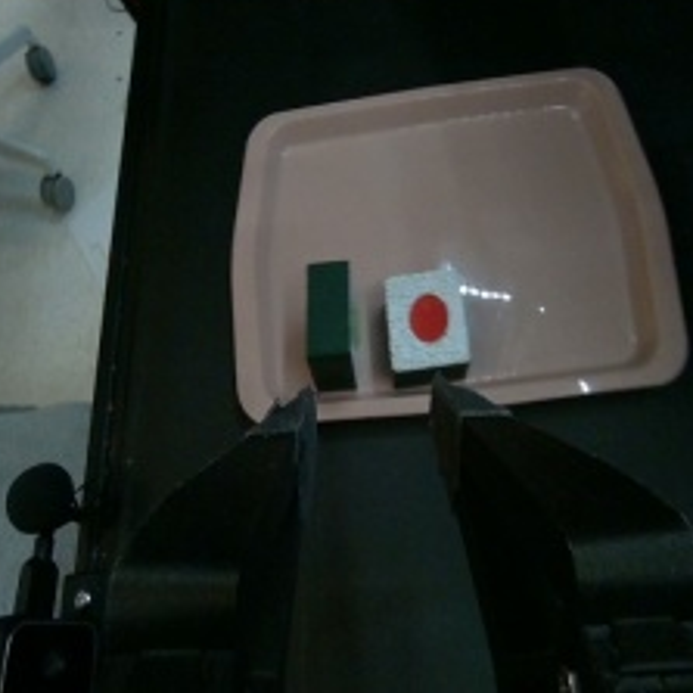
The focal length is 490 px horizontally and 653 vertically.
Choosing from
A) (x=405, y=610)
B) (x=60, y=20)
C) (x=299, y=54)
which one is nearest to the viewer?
(x=405, y=610)

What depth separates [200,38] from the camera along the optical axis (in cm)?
36.1

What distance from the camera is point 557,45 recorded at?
32.0 centimetres

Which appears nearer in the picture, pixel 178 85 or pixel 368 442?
pixel 368 442

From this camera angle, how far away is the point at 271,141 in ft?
1.02

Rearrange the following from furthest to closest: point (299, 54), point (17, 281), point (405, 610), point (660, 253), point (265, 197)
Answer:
point (17, 281)
point (299, 54)
point (265, 197)
point (660, 253)
point (405, 610)

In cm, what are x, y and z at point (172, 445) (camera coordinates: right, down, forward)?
(-9.1, 3.9, 25.4)

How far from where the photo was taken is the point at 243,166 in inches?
12.03

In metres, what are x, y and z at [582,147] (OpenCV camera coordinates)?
(0.140, -0.088, 0.287)

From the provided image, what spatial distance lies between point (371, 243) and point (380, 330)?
0.143 feet

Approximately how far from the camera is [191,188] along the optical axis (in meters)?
0.31

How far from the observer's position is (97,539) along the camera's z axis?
243mm

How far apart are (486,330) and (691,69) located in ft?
0.64

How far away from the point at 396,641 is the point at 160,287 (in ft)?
0.64

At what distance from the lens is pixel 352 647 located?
0.696 feet

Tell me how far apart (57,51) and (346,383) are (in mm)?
1423

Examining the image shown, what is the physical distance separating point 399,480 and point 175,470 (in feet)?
0.37

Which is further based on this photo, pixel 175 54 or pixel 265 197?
pixel 175 54

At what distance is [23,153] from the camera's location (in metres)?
1.08

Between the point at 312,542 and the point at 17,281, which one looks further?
the point at 17,281

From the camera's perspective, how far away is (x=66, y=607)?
0.23m

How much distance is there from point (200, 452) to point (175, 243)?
0.10 metres

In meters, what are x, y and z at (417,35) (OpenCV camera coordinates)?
(0.050, -0.162, 0.337)
